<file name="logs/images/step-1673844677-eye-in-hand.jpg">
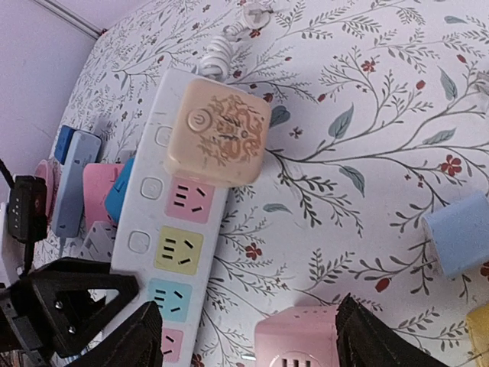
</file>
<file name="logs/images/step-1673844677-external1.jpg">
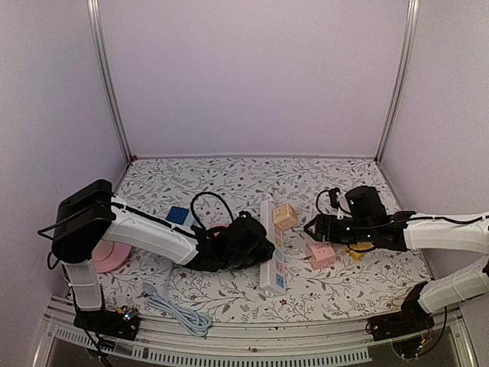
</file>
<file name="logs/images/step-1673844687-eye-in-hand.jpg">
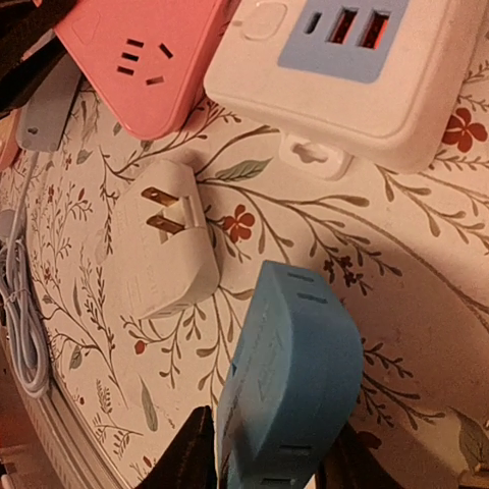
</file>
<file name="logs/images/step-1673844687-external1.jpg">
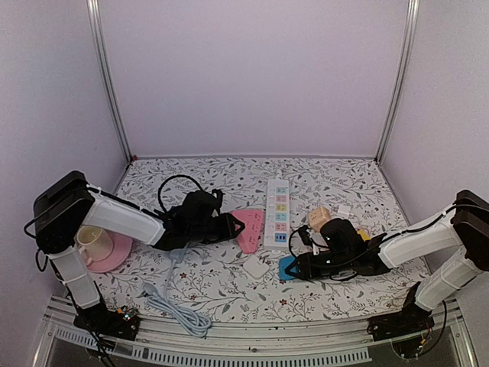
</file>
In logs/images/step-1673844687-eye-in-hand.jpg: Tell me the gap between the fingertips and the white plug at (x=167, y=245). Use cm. 7.9
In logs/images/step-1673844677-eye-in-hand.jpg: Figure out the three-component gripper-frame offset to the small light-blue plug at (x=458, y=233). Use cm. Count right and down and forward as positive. +11.7, -1.5, +2.4
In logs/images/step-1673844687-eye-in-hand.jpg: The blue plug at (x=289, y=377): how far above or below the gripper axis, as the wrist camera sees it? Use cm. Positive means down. -3.9
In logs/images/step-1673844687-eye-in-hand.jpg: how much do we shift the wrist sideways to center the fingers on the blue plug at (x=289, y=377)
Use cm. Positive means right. +0.4
